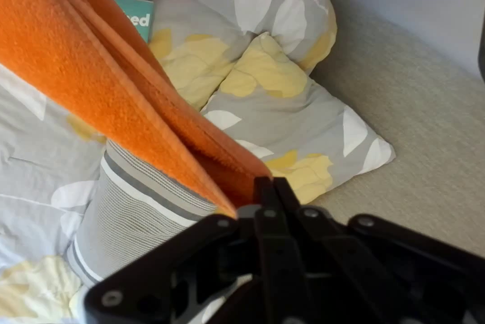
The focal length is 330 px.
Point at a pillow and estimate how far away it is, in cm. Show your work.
Position in the image: (272, 109)
Endpoints: (231, 70), (350, 178)
Apparent span = sqrt((350 - 231)^2 + (178 - 70)^2) = 161 px
Real span: about 38.7 cm
Distance from the camera = focal length * real span / apparent span = 330 * 38.7 / 161 = 79.3 cm
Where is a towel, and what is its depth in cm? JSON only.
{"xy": [67, 43], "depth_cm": 17.2}
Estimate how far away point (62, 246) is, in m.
0.940
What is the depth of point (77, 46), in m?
0.172
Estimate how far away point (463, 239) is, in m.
0.698
